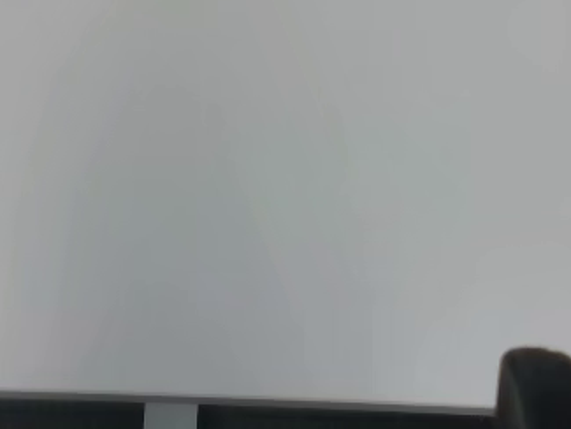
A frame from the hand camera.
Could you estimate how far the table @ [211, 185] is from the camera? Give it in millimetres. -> 508 millimetres or so.
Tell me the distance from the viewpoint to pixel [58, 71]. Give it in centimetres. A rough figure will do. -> Estimated at 53 centimetres.
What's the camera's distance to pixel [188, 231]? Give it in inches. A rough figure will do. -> Maybe 20 inches.
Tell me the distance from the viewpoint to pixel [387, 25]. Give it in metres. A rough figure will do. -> That's 0.54 metres.
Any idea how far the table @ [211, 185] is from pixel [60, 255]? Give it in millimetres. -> 77 millimetres or so.
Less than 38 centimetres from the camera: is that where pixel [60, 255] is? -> no
